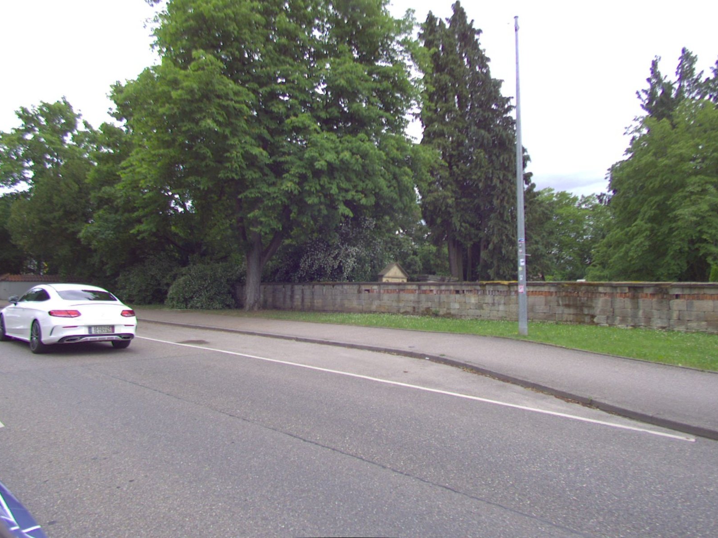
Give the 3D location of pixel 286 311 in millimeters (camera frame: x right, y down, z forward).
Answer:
(-3519, 1992, 21676)

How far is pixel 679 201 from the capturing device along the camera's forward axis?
2705 cm

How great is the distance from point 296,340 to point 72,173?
81.0 feet

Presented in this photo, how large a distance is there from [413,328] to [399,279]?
7.94 meters

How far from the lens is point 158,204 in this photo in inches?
833

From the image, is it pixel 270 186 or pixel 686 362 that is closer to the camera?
pixel 686 362

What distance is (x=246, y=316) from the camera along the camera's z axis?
64.6 ft

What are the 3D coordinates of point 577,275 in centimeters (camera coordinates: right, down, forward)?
(2235, 59, 4636)

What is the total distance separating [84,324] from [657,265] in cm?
3442

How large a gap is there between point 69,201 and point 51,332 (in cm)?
2425

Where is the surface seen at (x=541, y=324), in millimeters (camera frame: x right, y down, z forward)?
(5761, 1708, 14287)

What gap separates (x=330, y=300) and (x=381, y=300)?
8.93 feet

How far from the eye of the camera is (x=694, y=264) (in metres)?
34.2

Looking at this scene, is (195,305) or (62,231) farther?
(62,231)

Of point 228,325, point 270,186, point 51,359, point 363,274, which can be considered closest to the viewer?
point 51,359

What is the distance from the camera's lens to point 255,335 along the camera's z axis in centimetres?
1337

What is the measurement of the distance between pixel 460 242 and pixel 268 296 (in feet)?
40.0

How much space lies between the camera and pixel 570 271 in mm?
46583

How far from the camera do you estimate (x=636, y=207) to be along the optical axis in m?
30.6

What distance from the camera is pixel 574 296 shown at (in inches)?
542

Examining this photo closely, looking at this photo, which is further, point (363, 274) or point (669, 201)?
point (669, 201)

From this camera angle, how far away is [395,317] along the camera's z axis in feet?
56.4

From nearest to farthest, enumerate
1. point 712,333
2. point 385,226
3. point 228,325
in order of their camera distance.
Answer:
point 712,333 → point 228,325 → point 385,226
